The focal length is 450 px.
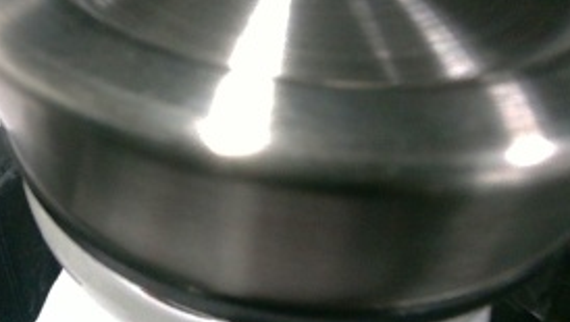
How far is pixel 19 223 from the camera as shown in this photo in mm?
73

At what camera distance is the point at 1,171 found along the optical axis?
2.80 inches

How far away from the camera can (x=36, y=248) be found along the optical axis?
0.255 ft

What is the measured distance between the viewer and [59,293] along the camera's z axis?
179mm

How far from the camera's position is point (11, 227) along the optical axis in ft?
0.23

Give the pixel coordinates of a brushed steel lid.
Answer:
(313, 104)
